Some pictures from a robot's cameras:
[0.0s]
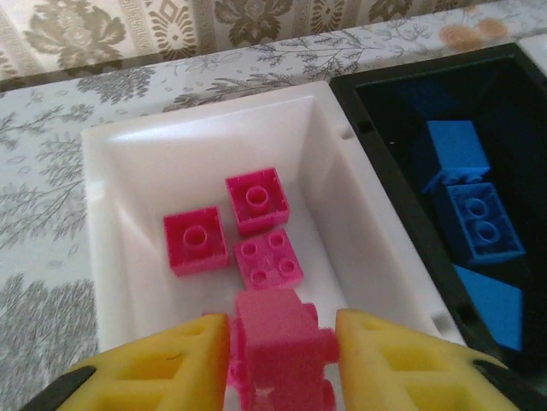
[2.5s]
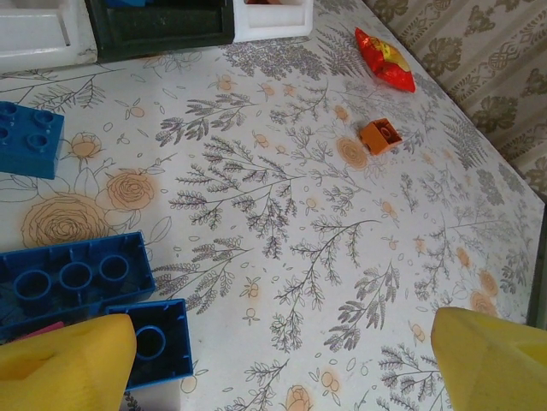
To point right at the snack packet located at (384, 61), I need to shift 143 millimeters right and 52 millimeters up.
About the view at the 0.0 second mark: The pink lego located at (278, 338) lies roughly 18 millimeters from the fingertips.
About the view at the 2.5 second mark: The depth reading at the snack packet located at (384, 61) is 449 millimeters.
